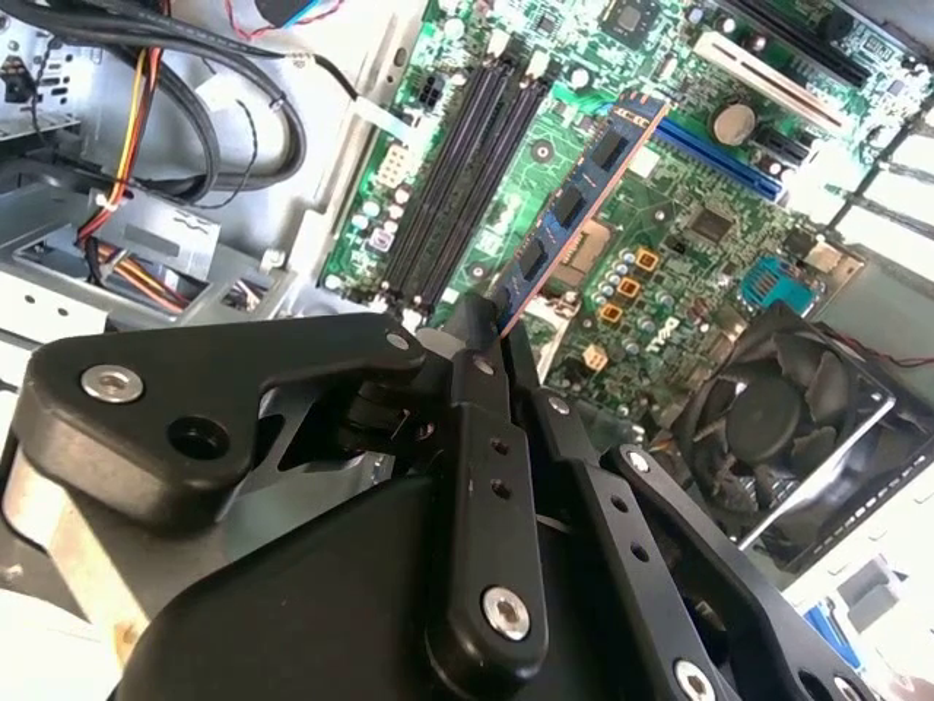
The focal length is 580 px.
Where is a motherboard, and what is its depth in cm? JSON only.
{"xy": [785, 94], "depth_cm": 27.7}
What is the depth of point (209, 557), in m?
0.067
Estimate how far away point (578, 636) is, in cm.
7.2
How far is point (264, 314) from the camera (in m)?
0.286
